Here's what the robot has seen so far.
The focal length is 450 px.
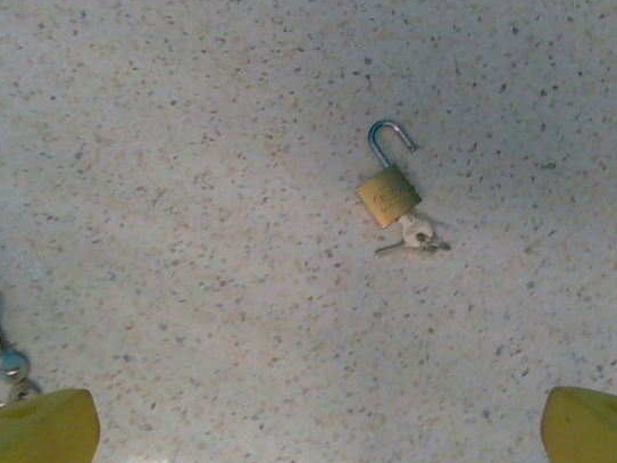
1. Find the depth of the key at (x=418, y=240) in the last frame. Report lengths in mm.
The camera is 228 millimetres from the key at (x=418, y=240) in the last frame.
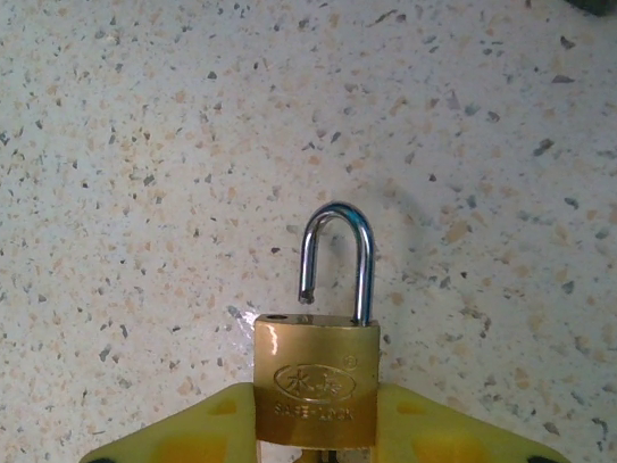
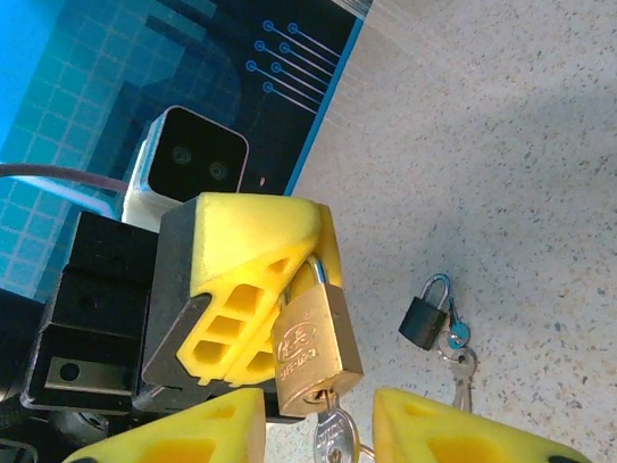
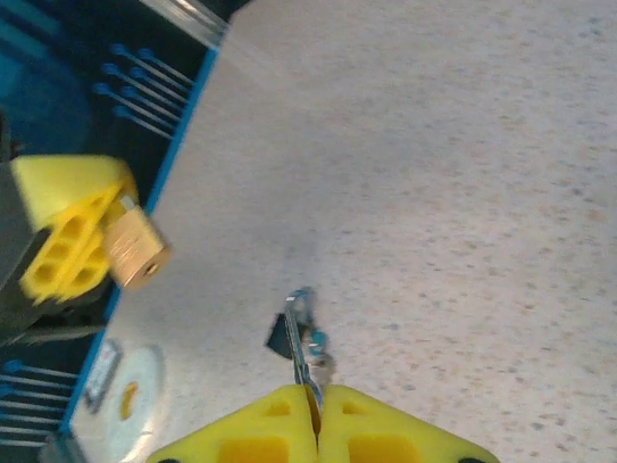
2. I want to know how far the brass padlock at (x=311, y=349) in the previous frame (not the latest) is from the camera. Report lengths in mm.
Maybe 104 millimetres.
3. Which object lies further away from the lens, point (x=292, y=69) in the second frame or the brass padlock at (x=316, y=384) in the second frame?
Point (x=292, y=69) in the second frame is the farther one.
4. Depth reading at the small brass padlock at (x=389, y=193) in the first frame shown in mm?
It's 223 millimetres away.
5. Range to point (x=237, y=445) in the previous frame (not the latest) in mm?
67 millimetres.
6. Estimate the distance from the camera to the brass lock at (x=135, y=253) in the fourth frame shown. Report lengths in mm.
The brass lock at (x=135, y=253) in the fourth frame shown sits about 175 millimetres away.
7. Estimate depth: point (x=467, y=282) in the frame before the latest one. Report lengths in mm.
I'd say 288 millimetres.
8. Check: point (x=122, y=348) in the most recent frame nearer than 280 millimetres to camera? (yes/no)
No
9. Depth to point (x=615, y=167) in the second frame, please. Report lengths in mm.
It's roughly 87 millimetres from the lens.
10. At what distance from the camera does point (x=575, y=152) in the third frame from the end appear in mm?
Its depth is about 90 millimetres.
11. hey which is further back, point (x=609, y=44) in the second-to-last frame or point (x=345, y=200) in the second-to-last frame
The farther one is point (x=345, y=200) in the second-to-last frame.
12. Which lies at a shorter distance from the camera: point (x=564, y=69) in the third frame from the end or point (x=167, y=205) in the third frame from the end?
Point (x=564, y=69) in the third frame from the end is the nearer one.
